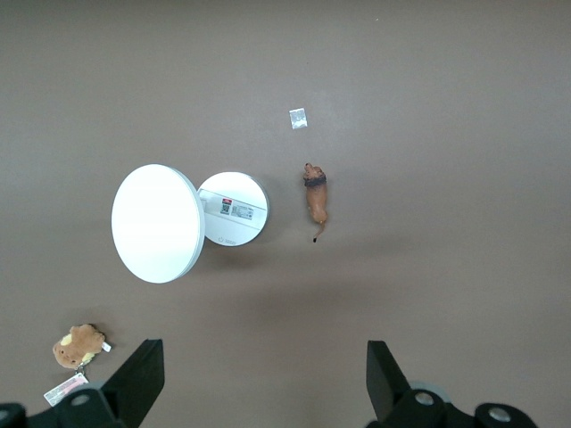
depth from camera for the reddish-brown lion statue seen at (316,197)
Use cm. 52 cm
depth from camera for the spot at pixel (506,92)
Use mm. 541 mm
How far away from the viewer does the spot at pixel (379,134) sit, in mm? 554 mm
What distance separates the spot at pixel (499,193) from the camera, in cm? 56 cm
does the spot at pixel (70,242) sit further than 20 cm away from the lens yes
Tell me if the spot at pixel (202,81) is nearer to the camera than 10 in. no
